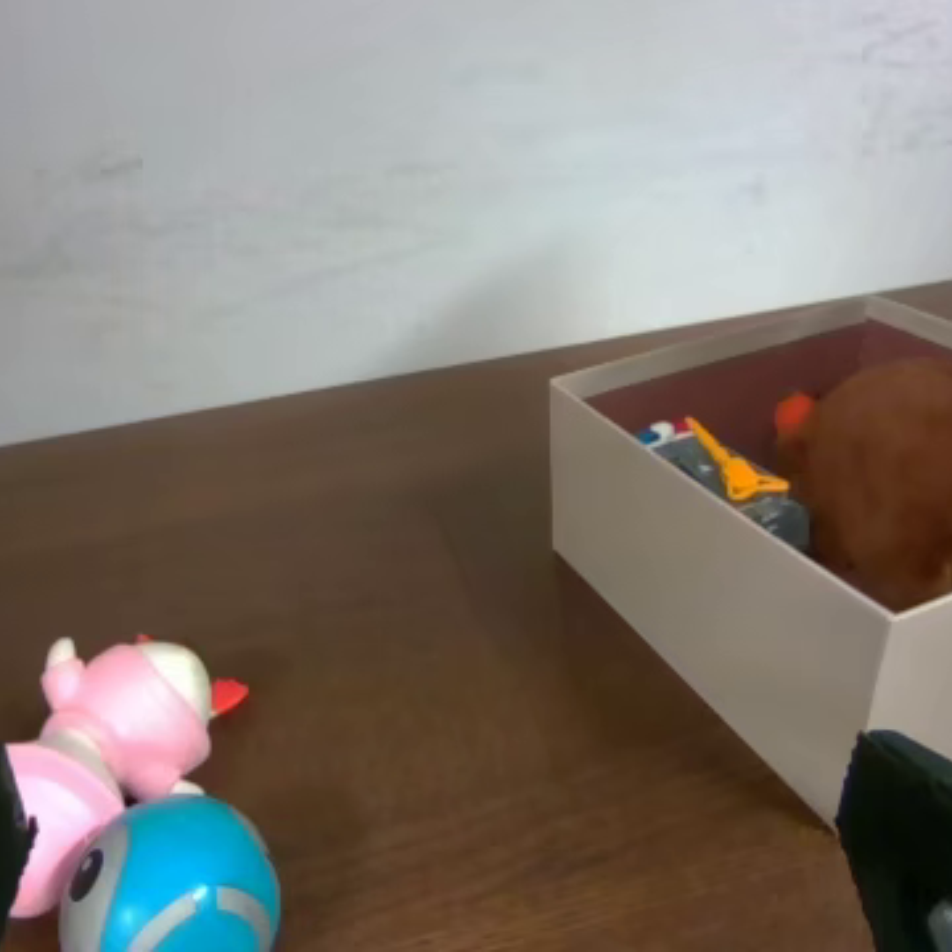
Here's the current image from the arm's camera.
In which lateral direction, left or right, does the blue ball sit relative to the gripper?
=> I'd say left.
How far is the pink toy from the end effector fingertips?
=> Close to 239 millimeters.
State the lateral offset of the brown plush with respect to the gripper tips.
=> Maybe 187 millimeters right.
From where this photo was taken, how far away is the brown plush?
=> About 334 millimeters from the camera.
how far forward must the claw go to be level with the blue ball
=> Approximately 80 millimeters.
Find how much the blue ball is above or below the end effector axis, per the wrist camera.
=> Looks like 119 millimeters down.
